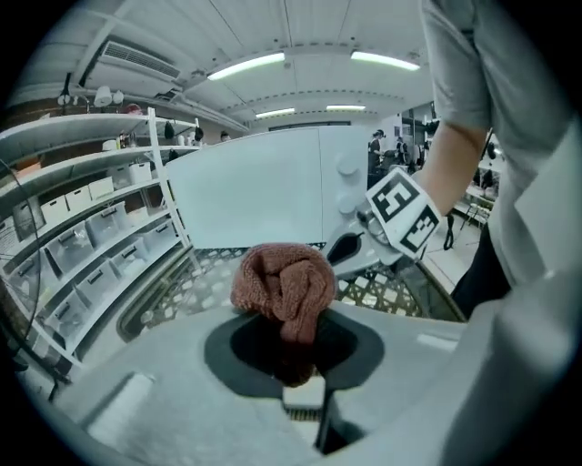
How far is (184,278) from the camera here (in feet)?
0.938

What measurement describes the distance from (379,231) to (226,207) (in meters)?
0.300

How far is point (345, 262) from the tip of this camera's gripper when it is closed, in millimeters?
112

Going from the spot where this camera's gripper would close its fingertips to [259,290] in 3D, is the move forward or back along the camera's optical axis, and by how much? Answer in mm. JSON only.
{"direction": "back", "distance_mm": 40}

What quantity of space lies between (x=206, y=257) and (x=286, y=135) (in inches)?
14.87

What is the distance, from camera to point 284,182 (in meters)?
0.266

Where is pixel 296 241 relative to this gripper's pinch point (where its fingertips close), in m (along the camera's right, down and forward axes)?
(0.005, -0.024, 0.213)

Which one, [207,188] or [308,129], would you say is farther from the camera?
[207,188]

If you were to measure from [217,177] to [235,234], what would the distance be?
141mm

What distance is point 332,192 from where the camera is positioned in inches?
10.52

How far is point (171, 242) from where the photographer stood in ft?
4.894

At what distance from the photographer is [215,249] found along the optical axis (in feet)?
1.289

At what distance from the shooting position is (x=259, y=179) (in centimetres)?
26.7

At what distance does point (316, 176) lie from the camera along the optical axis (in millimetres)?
257

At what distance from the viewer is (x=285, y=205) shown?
0.287 m

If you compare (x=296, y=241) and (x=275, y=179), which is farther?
(x=296, y=241)

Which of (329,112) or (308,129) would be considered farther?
(329,112)

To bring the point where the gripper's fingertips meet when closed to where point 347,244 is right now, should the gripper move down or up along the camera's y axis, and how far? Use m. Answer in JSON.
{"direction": "up", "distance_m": 0.028}

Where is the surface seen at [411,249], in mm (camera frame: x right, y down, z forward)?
(143, 24, 131)

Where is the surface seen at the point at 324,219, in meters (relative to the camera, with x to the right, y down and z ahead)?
(0.073, -0.021, 0.294)

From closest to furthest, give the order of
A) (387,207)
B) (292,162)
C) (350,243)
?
(387,207) < (350,243) < (292,162)

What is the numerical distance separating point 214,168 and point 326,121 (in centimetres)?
617.4

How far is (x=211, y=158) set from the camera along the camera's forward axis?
249 mm

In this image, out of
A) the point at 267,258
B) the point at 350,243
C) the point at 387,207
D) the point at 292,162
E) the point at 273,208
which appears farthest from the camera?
the point at 273,208

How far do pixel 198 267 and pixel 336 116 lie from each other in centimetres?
640.4

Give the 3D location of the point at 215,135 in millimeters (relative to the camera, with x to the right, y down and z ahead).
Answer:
(-2212, -2797, 3293)

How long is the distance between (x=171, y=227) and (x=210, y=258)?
1.778m
